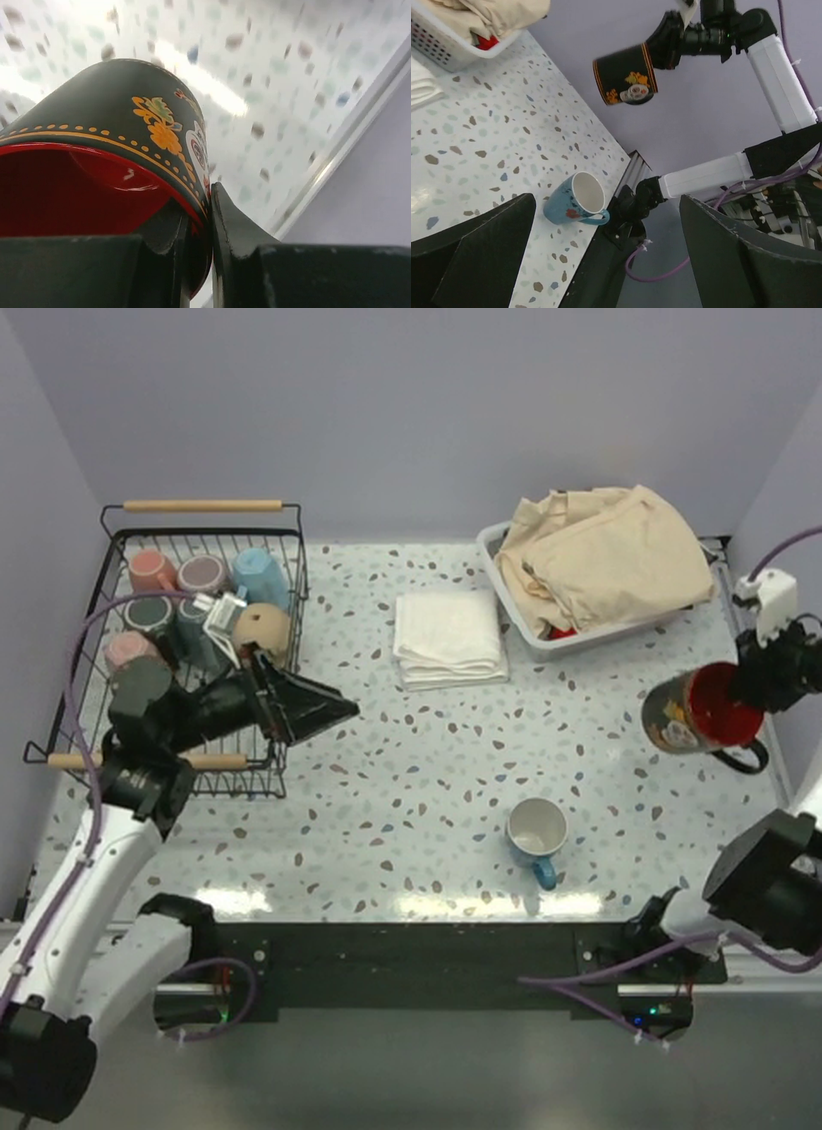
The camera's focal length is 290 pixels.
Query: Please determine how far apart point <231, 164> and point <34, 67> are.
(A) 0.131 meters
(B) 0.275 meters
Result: B
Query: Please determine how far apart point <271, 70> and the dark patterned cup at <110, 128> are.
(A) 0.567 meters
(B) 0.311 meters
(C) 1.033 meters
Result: B
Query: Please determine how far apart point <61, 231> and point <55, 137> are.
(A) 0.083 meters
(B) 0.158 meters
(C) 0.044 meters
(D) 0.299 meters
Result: A
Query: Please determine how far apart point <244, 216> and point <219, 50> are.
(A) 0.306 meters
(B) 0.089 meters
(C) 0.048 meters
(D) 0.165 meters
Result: A
